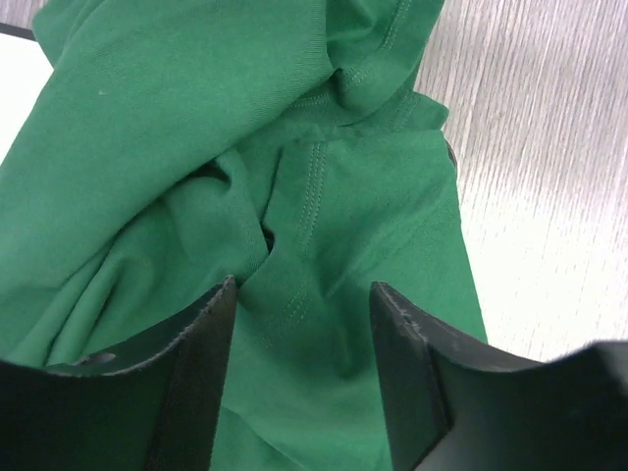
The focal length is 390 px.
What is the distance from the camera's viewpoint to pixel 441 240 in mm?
176

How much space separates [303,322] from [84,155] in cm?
10.9

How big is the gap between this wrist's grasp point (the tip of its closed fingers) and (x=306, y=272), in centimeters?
2.4

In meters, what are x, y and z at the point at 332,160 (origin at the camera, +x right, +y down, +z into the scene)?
(0.008, -0.034, 0.172)

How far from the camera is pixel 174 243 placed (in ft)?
0.565

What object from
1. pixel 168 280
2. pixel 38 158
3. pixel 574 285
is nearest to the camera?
pixel 38 158

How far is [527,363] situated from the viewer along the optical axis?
0.071 metres

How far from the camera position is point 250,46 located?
0.147 meters

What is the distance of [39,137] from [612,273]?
277 millimetres

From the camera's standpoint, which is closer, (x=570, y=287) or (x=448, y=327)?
(x=448, y=327)

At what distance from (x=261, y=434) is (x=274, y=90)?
152 millimetres

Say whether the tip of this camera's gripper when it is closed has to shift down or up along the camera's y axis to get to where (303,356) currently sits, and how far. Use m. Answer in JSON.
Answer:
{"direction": "down", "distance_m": 0.035}

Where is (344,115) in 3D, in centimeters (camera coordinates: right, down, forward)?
(1.4, -5.9, 18.5)

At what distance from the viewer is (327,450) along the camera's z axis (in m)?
0.180

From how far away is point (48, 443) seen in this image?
0.046 m

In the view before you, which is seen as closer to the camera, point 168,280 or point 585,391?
point 585,391

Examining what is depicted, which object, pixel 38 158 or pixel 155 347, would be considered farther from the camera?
pixel 38 158

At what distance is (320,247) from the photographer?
6.93 inches

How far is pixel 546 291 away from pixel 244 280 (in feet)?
0.528

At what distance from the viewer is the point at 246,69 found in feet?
0.479

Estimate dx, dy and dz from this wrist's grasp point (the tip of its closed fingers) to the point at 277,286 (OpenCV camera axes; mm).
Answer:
(-13, 3, 17)

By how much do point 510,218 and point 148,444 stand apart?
200 mm

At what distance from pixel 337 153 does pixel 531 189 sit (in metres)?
0.113

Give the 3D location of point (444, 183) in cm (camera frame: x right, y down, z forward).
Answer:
(5.8, -2.5, 17.2)

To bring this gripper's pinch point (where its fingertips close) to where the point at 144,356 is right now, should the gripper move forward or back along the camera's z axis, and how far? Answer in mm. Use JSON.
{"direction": "back", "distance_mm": 75}

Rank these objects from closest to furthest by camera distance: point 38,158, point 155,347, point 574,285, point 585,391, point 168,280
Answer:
point 585,391
point 155,347
point 38,158
point 168,280
point 574,285

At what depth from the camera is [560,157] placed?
8.12 inches
